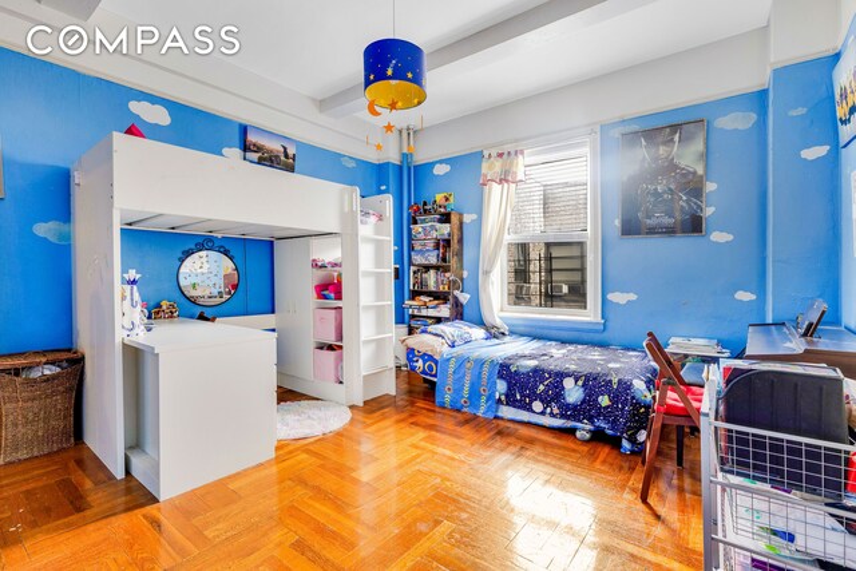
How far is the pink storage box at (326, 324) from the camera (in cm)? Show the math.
Edges: (328, 307), (328, 342)
Physical size ≈ 31.9 cm
Size in the image = 342 − 307 = 35 px
Focal length ≈ 410 px
Distance from the camera = focal length × physical size ÷ size in the image = 410 × 31.9 ÷ 35 = 373.7 cm
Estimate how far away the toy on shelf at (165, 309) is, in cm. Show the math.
Edges: (151, 310), (178, 310)
Physical size ≈ 22.8 cm
Size in the image = 178 − 151 = 27 px
Distance from the camera = focal length × physical size ÷ size in the image = 410 × 22.8 ÷ 27 = 346.2 cm
